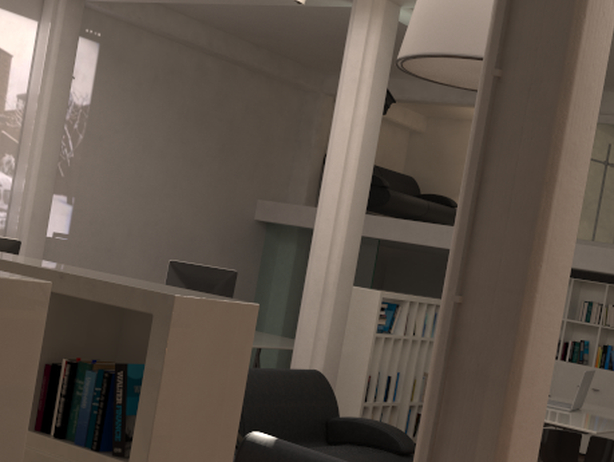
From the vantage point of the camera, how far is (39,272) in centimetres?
465

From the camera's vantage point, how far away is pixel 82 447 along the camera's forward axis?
4.44 m

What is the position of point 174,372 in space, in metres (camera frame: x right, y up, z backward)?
(-0.49, -0.52, -4.33)

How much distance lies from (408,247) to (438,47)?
12.8m

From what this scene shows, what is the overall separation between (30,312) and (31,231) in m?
12.0

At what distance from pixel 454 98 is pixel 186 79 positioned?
4.37 m

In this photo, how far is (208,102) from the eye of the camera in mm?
18686

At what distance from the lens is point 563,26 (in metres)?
4.87

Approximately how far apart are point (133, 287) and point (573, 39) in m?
2.03

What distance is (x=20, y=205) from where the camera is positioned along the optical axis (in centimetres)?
1535

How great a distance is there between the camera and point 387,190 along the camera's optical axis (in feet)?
67.4

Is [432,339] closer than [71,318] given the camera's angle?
No

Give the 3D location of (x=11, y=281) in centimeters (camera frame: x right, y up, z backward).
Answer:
(-91, -16, -360)

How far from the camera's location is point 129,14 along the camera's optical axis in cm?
1644

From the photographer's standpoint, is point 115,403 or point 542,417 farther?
point 542,417

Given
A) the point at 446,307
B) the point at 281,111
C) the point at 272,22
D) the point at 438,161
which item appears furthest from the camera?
the point at 438,161

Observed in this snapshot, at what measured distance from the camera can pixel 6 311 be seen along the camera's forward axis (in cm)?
360

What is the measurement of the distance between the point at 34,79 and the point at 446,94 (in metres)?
7.05

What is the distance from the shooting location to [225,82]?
19.0m

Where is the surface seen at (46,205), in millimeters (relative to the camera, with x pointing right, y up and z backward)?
(-3448, 336, -15564)

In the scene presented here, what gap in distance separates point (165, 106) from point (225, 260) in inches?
120

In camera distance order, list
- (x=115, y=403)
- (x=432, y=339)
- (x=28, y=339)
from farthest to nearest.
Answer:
1. (x=432, y=339)
2. (x=115, y=403)
3. (x=28, y=339)

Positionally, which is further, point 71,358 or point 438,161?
point 438,161
